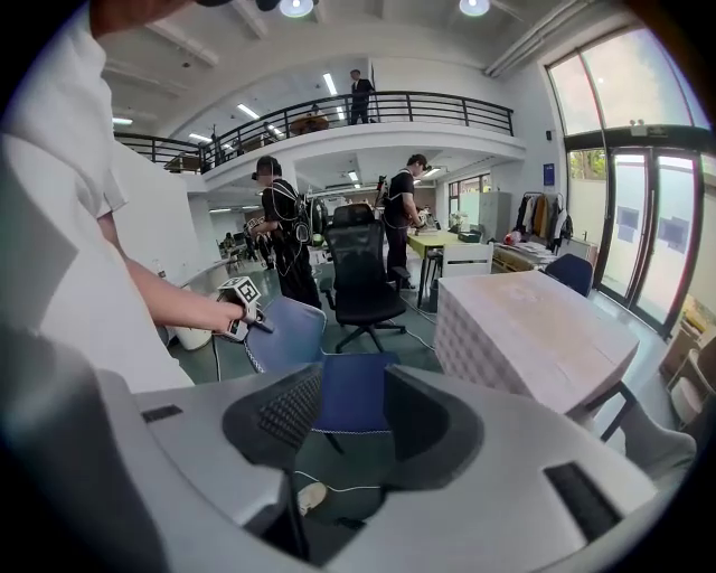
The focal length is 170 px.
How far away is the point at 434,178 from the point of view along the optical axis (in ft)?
16.246

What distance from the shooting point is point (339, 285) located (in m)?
1.464

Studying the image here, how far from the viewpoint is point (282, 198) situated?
3.978ft

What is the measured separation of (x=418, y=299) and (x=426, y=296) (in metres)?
0.349

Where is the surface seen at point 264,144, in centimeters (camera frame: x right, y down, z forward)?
(-223.7, -337.6, 311.0)

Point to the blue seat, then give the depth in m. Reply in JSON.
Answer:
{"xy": [351, 393], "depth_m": 0.627}

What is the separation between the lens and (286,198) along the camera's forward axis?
48.24 inches

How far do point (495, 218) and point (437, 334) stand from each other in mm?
4582

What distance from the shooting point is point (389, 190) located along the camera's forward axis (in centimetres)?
179.1

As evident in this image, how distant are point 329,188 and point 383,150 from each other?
7.674 feet

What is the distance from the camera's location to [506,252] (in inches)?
100.58

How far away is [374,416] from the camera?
52.4 centimetres

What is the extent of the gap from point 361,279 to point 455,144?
3596 mm

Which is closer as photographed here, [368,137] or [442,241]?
[442,241]

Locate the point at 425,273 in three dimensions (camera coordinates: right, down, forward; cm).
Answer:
(72.1, -11.1, 170.4)

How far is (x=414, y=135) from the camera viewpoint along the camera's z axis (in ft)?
8.503

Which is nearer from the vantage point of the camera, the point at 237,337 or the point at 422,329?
the point at 237,337

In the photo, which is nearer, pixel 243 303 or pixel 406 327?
pixel 243 303
